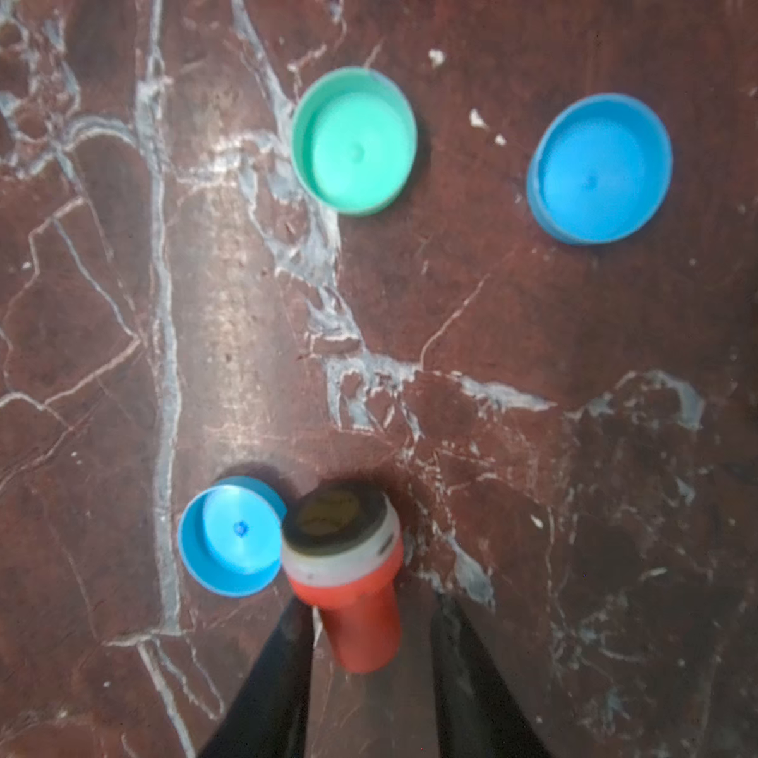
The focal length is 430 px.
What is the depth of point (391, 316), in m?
0.101
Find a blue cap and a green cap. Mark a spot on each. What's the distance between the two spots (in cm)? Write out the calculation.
Blue cap: at (231, 535), depth ≈ 11.0 cm
Green cap: at (354, 140), depth ≈ 9.5 cm
Gap across the image ≈ 9.4 cm
Depth gap = 11.0 − 9.5 = 1.5 cm
Distance = √(gap across the image² + depth gap²) = √(9.4² + 1.5²) = 9.5 cm
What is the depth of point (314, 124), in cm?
9.5
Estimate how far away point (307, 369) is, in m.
0.105
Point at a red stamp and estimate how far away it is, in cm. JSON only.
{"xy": [352, 590], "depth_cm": 8.4}
